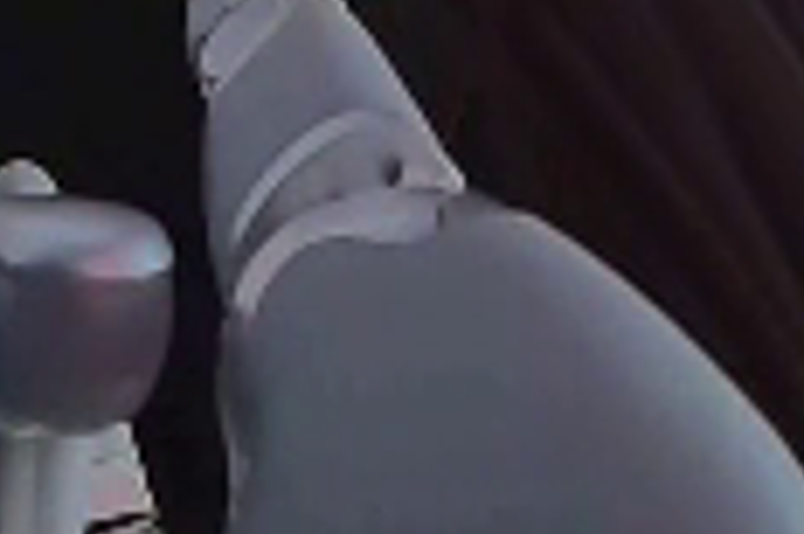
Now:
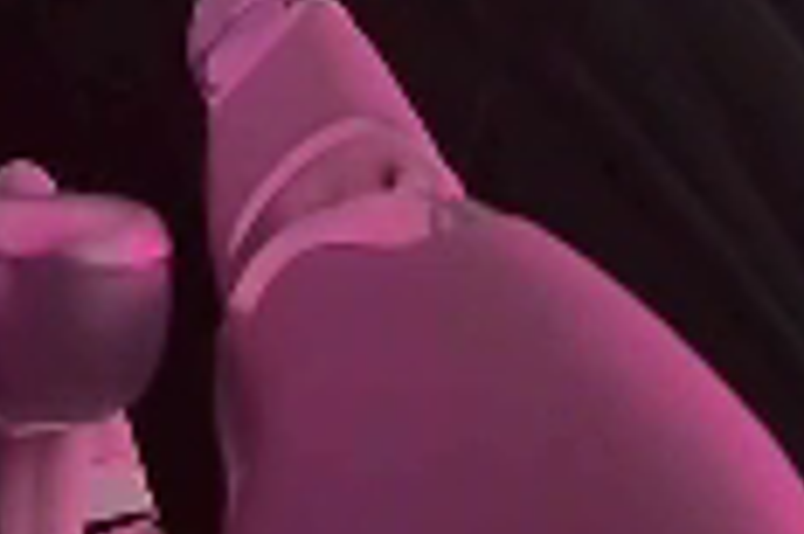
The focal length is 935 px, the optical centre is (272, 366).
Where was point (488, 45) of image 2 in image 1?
[476, 16]
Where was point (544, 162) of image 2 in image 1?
[526, 136]
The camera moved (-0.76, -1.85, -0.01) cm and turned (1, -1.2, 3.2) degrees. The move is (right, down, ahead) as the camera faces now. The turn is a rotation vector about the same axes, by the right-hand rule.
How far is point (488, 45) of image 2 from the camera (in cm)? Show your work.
Same point in image 1: (476, 16)
Lens distortion: too large to triangulate
Depth by eye ≈ 88.3 cm
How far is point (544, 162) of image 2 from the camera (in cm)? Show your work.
Same point in image 1: (526, 136)
Lens distortion: too large to triangulate
Depth by eye ≈ 85.7 cm
